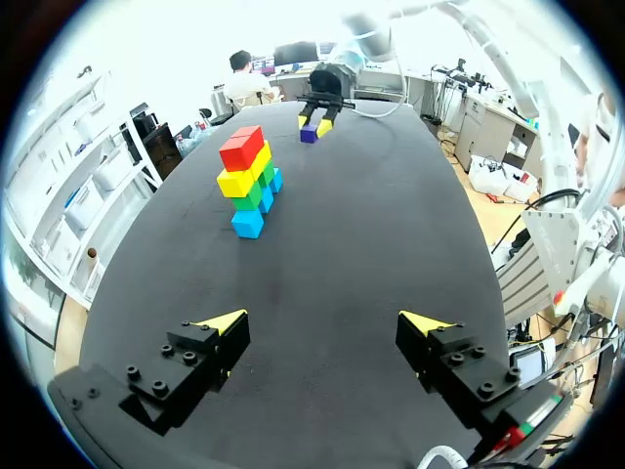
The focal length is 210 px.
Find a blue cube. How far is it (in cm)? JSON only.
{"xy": [248, 222], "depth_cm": 24.4}
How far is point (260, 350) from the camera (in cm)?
17.7
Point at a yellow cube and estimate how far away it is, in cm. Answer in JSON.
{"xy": [235, 185], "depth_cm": 21.4}
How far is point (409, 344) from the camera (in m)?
0.09
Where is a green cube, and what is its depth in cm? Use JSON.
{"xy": [248, 202], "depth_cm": 24.2}
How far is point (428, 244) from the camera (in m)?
0.24
